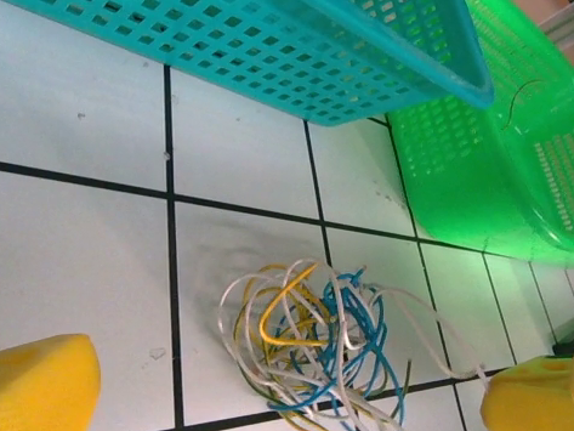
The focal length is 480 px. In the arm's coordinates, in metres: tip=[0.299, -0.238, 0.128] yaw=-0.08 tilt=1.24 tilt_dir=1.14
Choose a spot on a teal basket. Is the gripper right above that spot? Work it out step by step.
Teal basket: at (313, 3)
Spot straight below the gripper: (85, 429)
Offset right in the image ≈ 0.002 m
Offset up in the image ≈ 0.134 m
Image right, in the arm's axes = (cos(yaw), sin(yaw)) = (cos(-0.08), sin(-0.08)) = (0.997, -0.080)
Image up, in the arm's axes = (-sin(yaw), cos(yaw)) = (0.080, 0.997)
Move = offset right * image right + offset up * image up = 0.002 * (0.997, -0.080) + 0.134 * (0.080, 0.997) = (0.013, 0.133) m
Goal = tip + move = (0.299, -0.238) + (0.013, 0.133) = (0.312, -0.105) m
Distance to move = sqrt(0.013^2 + 0.133^2) = 0.134 m
Lined up (within 0.02 m)? 0.134 >= 0.02, so no
